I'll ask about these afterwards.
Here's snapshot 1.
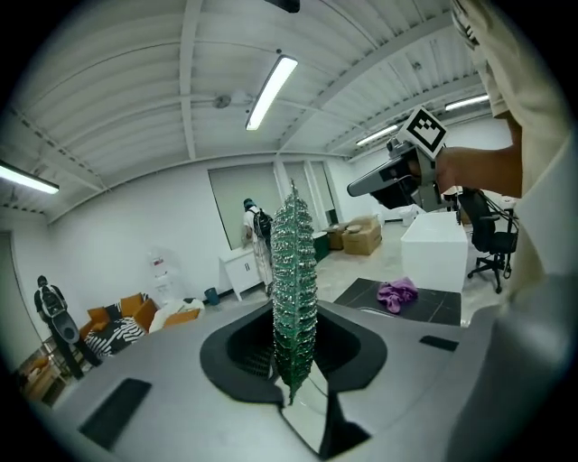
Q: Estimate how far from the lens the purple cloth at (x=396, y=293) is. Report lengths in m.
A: 0.43 meters
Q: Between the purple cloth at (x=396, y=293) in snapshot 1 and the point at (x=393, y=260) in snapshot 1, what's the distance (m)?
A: 2.10 meters
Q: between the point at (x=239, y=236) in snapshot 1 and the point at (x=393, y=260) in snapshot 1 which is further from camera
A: the point at (x=239, y=236) in snapshot 1
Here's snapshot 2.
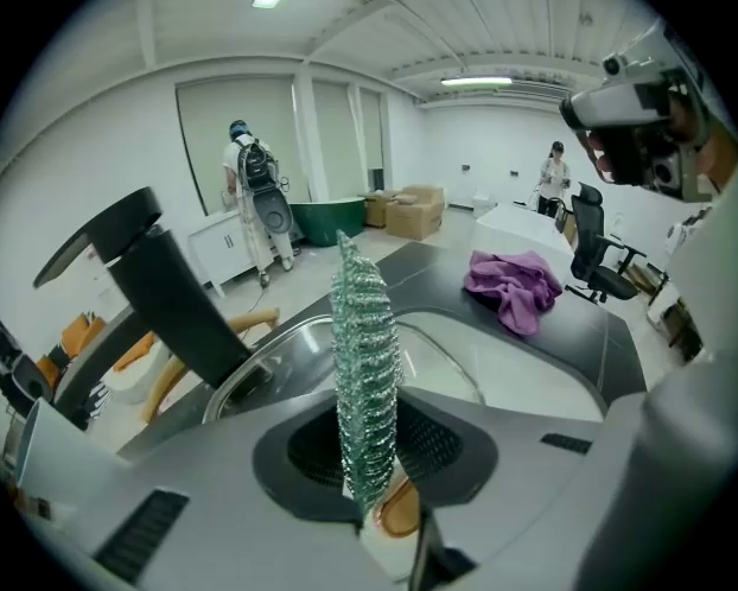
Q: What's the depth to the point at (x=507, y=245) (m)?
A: 1.09 meters
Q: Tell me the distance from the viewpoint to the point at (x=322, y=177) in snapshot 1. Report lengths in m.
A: 4.02 meters
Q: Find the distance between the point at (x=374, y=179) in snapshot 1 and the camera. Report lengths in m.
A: 0.19 meters
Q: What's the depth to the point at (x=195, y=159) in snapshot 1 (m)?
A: 2.03 meters
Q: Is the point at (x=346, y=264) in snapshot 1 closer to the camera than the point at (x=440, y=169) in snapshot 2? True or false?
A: true
